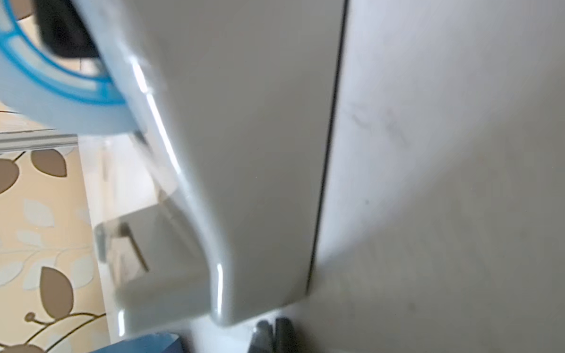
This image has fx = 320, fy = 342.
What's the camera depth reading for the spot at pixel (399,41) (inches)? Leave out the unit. 2.2
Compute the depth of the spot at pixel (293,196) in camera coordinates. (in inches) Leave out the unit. 2.8
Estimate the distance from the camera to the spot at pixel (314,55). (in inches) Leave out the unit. 2.4
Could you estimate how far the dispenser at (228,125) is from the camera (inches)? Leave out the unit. 2.2
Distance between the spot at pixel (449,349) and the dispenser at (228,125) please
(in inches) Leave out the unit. 2.1
